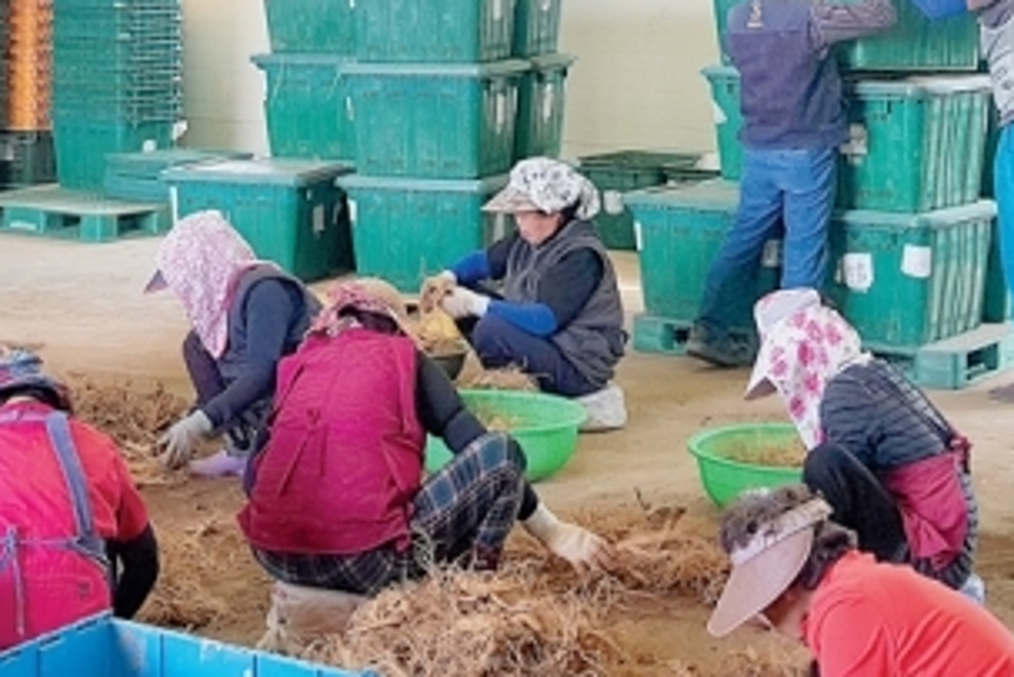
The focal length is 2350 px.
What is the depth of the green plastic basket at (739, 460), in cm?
696.9
